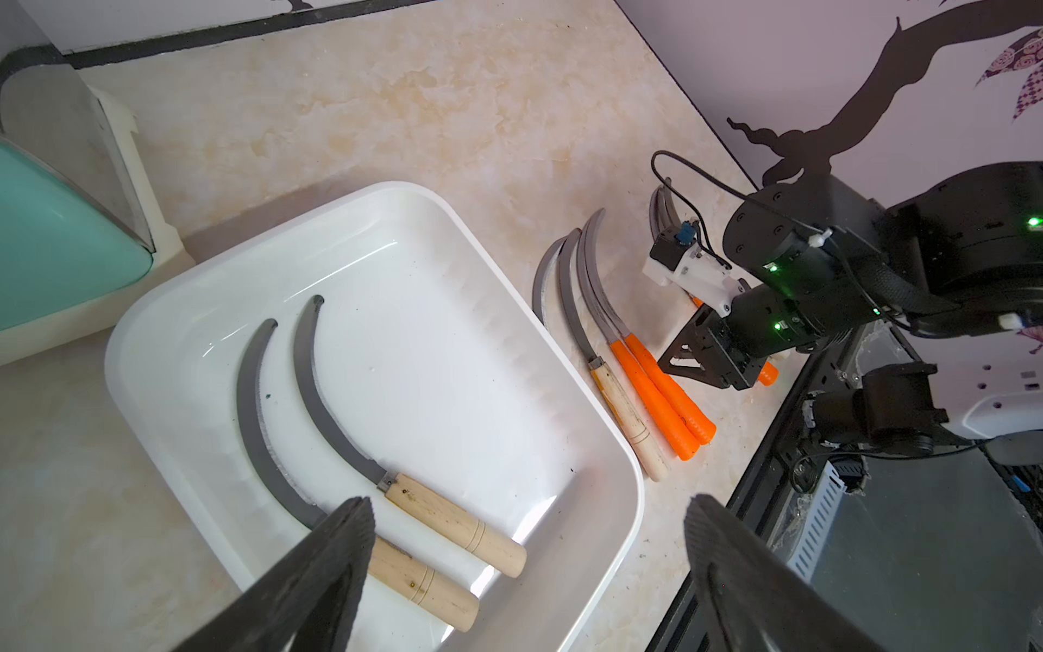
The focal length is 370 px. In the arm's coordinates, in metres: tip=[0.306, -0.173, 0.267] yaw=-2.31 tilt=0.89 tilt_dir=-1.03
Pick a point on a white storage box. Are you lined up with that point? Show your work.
White storage box: pixel (395, 189)
Where the gripper would land, going straight down: (428, 478)
Gap right in the picture: about -0.056 m
Gap up in the picture: about 0.217 m
Picture right, in the arm's axes = (cos(yaw), sin(yaw)) = (cos(-2.31), sin(-2.31)) = (-0.674, -0.739)
Picture up, in the arm's axes = (-sin(yaw), cos(yaw)) = (0.739, -0.674)
Move = gap right * picture right + gap up * picture up = -0.056 * (-0.674, -0.739) + 0.217 * (0.739, -0.674) = (0.198, -0.105) m
New position = tip + move = (0.306, -0.173) + (0.198, -0.105) = (0.504, -0.278) m
Length of the move = sqrt(0.198^2 + (-0.105)^2) = 0.224 m
Lined up (within 0.02 m)? 0.224 >= 0.02, so no
